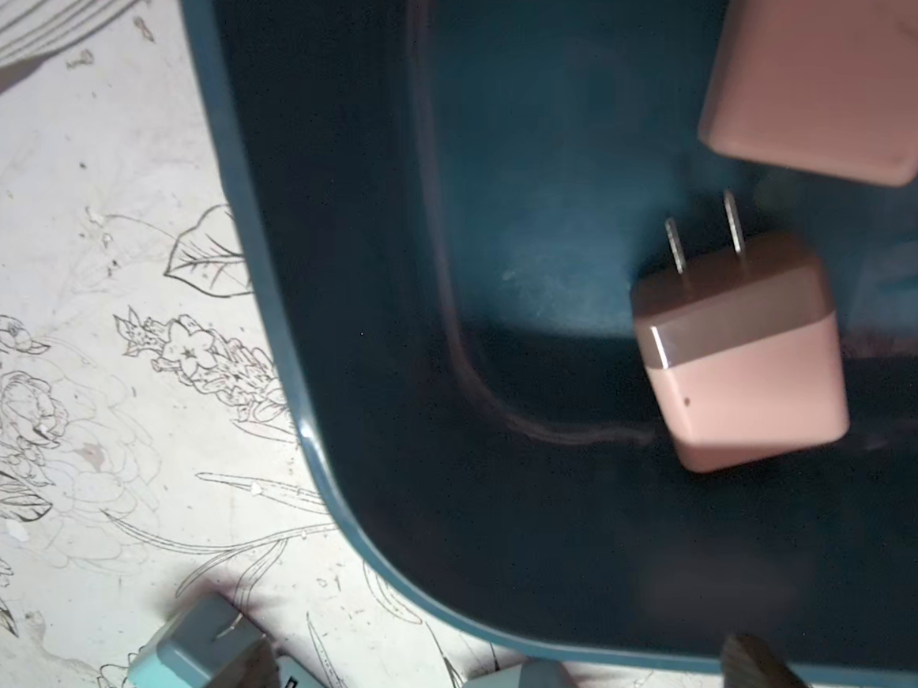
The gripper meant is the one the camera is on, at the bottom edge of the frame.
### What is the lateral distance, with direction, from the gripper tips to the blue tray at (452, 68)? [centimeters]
Left 1.4 centimetres

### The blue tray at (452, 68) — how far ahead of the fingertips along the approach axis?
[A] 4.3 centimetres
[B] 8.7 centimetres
B

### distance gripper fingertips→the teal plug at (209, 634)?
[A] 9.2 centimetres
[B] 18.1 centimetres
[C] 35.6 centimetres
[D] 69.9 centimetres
B

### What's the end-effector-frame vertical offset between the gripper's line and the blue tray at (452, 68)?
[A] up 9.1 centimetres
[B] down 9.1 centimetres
A

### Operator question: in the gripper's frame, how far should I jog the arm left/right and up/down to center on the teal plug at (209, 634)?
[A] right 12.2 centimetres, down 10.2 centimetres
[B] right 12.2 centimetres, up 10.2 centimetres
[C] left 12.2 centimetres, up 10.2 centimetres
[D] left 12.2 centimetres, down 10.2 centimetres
D

